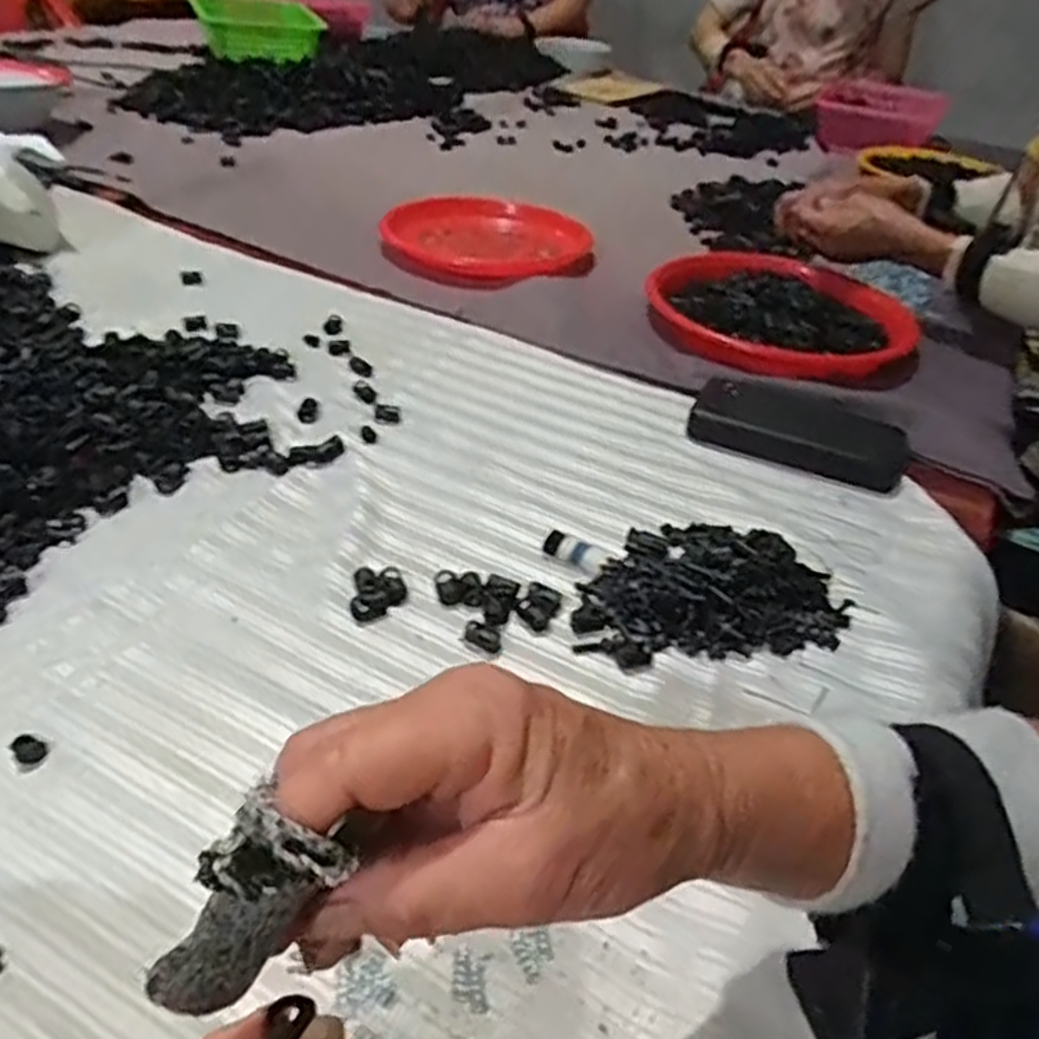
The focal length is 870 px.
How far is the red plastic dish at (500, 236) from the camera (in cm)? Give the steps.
Opposite edges: (380, 241), (594, 241)
True size ≈ 21.6 cm
Apparent size = 594 − 380 = 214 px
Distance = focal length × true size ÷ apparent size = 870 × 21.6 ÷ 214 = 87.8 cm
